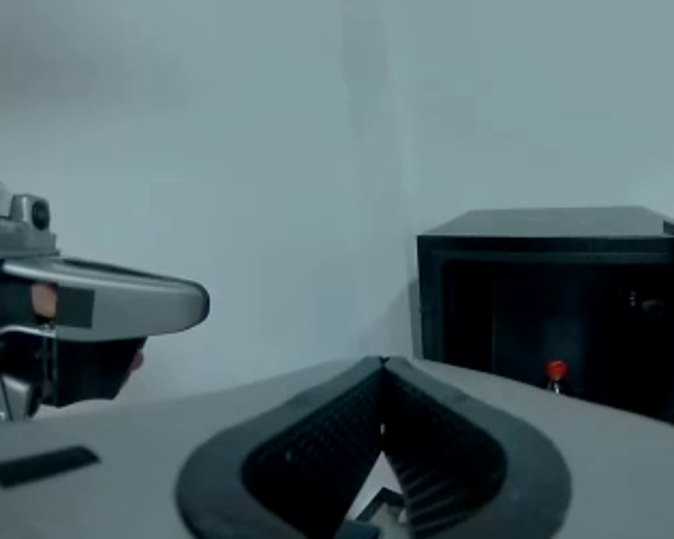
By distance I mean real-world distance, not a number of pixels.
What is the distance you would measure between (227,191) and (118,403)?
406 millimetres

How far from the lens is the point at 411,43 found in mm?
667

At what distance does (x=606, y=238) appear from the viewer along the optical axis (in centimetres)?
31.3

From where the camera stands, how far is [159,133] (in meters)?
0.48

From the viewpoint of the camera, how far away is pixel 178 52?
47.2 cm

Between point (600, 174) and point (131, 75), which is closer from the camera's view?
point (131, 75)

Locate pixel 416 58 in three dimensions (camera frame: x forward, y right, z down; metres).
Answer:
(0.673, 0.185, -0.519)

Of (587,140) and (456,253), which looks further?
(587,140)

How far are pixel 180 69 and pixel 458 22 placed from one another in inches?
24.54

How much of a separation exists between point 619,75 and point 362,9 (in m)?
0.67

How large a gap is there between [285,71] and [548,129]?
0.60 meters

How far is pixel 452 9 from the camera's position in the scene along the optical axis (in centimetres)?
58.6

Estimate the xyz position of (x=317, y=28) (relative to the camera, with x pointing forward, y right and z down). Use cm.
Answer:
(68.5, -6.9, -60.2)

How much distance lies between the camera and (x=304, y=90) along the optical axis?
0.69m

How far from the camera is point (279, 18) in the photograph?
601 millimetres

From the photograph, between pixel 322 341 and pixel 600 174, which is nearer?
pixel 600 174

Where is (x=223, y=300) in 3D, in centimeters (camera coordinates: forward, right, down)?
(61.4, -21.3, 6.1)

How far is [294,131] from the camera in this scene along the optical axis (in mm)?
688

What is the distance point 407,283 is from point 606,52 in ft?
2.37

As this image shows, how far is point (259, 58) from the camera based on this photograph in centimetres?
59.1

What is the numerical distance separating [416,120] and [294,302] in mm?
525
